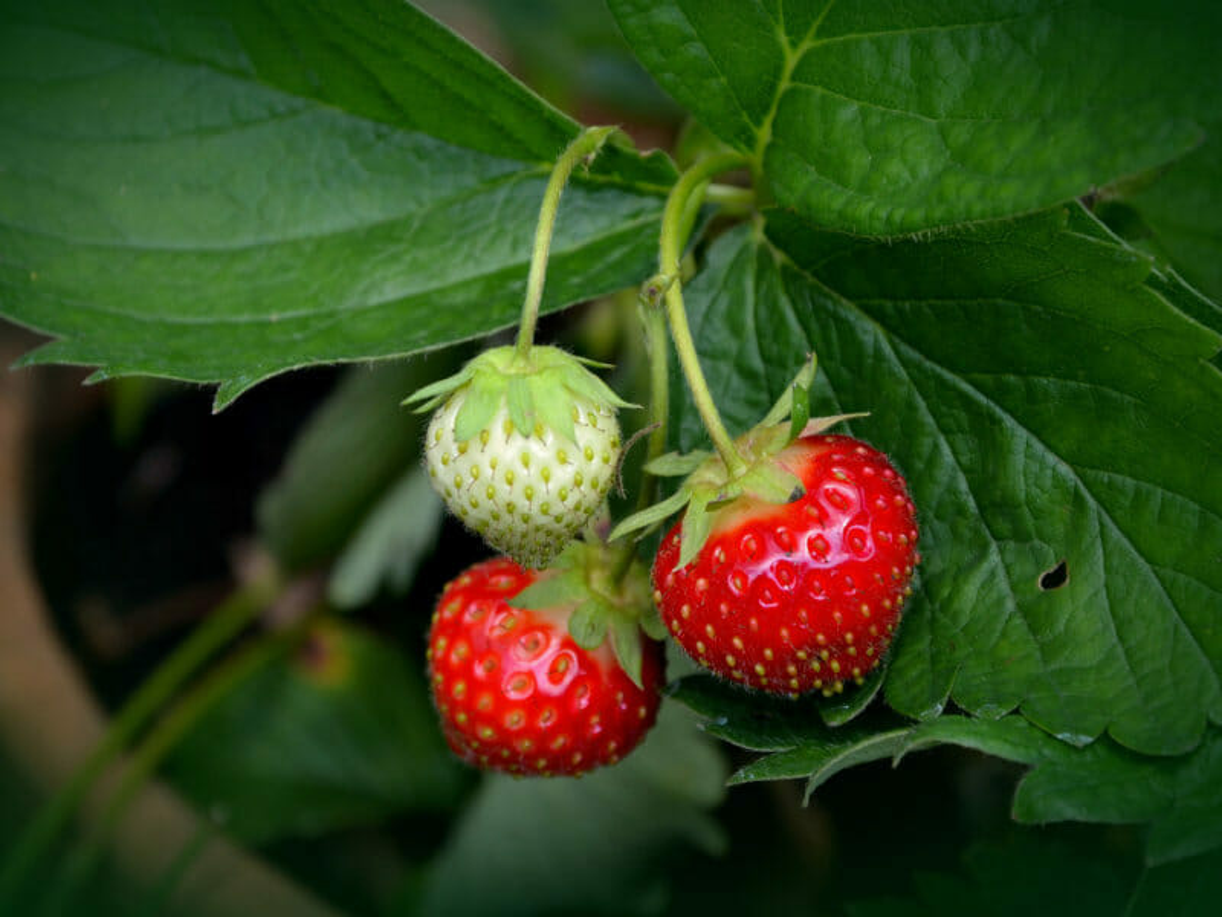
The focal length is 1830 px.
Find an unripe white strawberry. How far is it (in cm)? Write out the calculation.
Location: (523, 448)
Edge pixels: (506, 347), (543, 566)
Size in the image = √((543 − 506)² + (566 − 347)²) = 222 px
Actual size ≈ 2.2 cm
Depth = focal length × actual size ÷ size in the image = 1830 × 2.2 ÷ 222 = 18.1 cm
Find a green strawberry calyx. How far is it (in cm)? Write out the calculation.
Location: (726, 483)
Edge pixels: (610, 538), (860, 413)
Size in the image = √((860 − 610)² + (538 − 413)²) = 280 px
Actual size ≈ 2.8 cm
Depth = focal length × actual size ÷ size in the image = 1830 × 2.8 ÷ 280 = 18.3 cm
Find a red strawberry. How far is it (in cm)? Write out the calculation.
Location: (798, 573)
Edge pixels: (697, 659), (901, 485)
Size in the image = √((901 − 697)² + (659 − 485)²) = 268 px
Actual size ≈ 2.6 cm
Depth = focal length × actual size ÷ size in the image = 1830 × 2.6 ÷ 268 = 17.8 cm
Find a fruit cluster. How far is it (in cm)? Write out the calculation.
Location: (715, 573)
Edge pixels: (445, 592), (912, 518)
Size in the image = √((912 − 445)² + (592 − 518)²) = 473 px
Actual size ≈ 4.7 cm
Depth = focal length × actual size ÷ size in the image = 1830 × 4.7 ÷ 473 = 18.2 cm
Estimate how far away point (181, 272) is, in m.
0.213
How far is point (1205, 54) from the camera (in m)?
0.164
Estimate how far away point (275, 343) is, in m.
0.203
